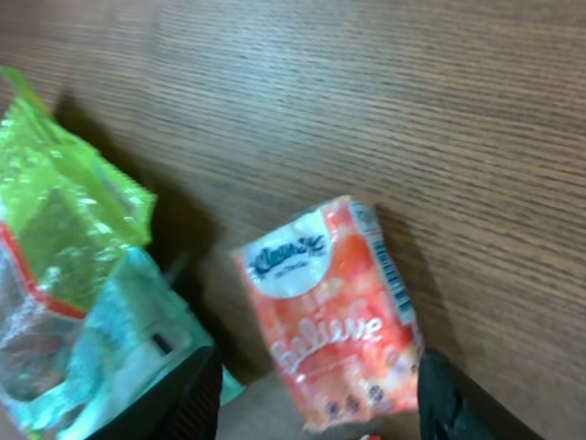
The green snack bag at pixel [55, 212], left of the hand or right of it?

left

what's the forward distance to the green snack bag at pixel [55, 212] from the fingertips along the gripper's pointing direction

roughly 0.117 metres

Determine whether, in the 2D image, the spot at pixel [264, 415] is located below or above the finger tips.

below

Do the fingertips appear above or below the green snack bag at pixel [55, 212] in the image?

below

